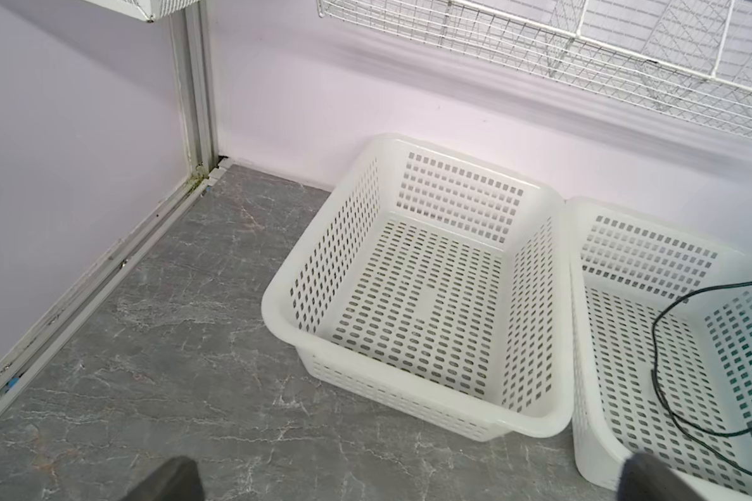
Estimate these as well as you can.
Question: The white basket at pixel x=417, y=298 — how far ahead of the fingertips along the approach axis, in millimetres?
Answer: 375 mm

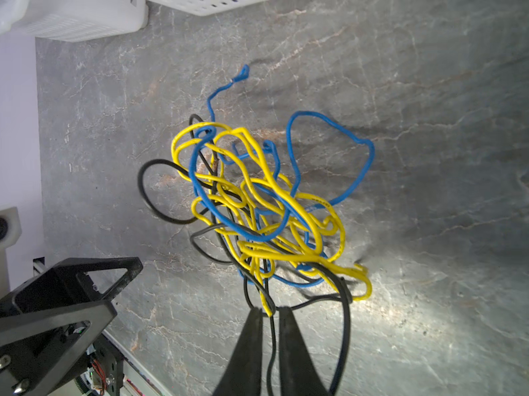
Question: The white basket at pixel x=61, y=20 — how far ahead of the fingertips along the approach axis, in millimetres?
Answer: 202 mm

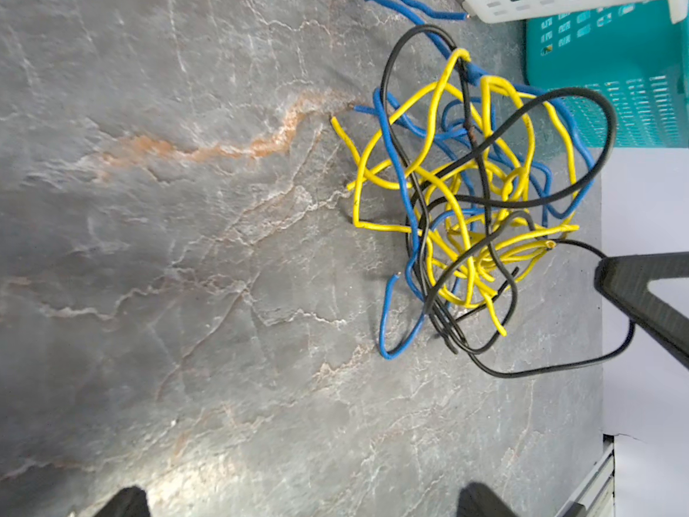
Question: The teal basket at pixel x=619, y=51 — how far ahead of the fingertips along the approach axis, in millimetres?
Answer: 263 mm

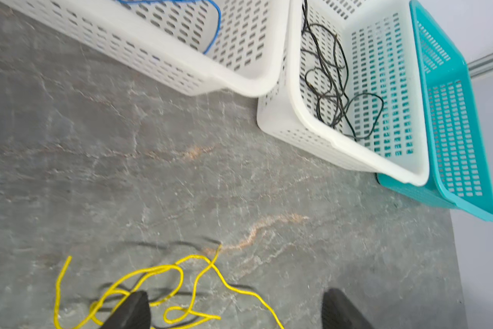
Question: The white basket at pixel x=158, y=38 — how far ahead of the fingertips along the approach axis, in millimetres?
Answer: 125 mm

